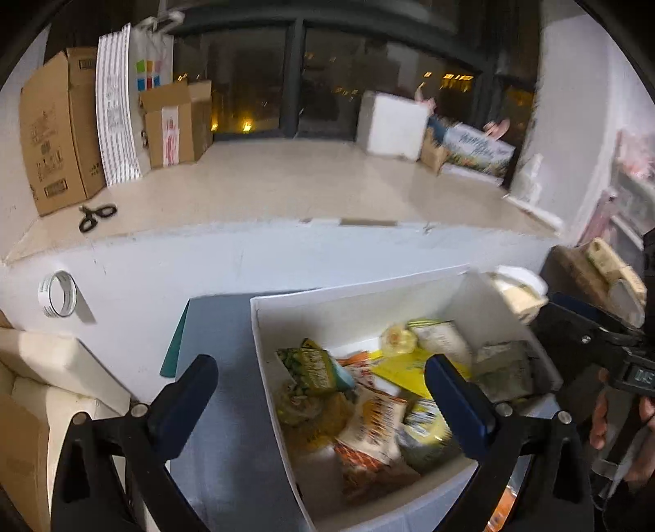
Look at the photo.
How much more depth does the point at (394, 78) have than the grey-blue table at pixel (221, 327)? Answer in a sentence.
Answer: The gap is 267 mm.
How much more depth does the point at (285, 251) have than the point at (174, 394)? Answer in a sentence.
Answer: The gap is 271 mm.
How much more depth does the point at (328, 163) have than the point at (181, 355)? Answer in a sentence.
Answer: The gap is 220 mm.
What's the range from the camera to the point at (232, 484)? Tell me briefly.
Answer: About 186 mm from the camera.
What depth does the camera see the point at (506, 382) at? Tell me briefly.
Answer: Roughly 202 mm.
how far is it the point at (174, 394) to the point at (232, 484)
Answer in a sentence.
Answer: I get 207 mm.
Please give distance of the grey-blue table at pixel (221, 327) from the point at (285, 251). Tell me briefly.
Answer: Close to 142 mm.
